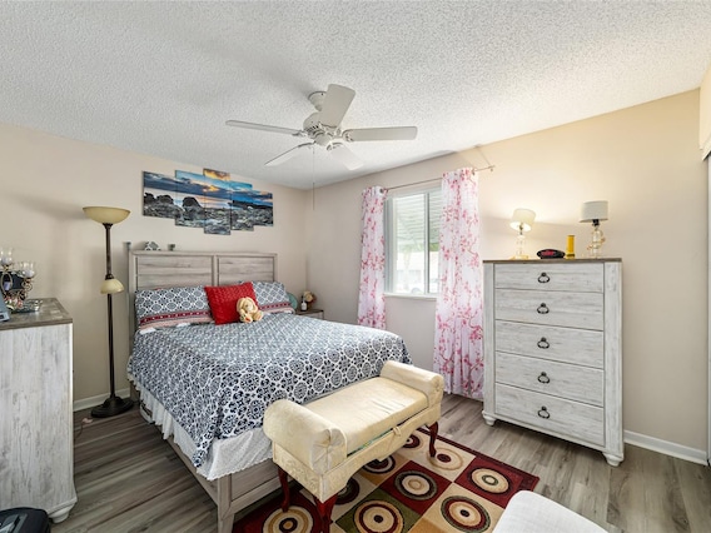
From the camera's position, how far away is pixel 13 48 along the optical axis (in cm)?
166

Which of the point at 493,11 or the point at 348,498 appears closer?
the point at 493,11

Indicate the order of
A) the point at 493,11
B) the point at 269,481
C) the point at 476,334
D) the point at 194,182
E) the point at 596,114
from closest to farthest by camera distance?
the point at 493,11 < the point at 269,481 < the point at 596,114 < the point at 476,334 < the point at 194,182

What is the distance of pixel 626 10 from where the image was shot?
1.47m

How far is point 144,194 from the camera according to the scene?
330 cm

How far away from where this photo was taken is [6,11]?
4.65ft

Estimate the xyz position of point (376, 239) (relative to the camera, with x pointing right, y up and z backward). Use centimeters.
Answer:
(24, 32, -385)

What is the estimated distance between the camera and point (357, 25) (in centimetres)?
154

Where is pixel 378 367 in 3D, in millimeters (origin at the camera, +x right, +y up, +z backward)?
(171, -761, -2394)

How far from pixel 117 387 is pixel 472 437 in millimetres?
3316

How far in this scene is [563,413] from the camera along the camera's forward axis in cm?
225

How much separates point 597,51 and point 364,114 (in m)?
1.42

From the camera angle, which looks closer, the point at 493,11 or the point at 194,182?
the point at 493,11

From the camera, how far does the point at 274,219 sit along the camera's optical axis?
445 cm

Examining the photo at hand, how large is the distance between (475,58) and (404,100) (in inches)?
21.6

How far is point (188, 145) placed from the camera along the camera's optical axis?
303 centimetres

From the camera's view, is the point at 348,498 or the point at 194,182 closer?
the point at 348,498

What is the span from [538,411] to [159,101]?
139 inches

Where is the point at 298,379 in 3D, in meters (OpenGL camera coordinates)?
(-0.34, -0.68, -1.90)

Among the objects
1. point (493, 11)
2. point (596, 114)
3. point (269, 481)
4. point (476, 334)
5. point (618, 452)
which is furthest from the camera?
point (476, 334)

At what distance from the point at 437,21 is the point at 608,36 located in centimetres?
91

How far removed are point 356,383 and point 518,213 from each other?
1.93 m

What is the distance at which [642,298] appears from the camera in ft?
7.69
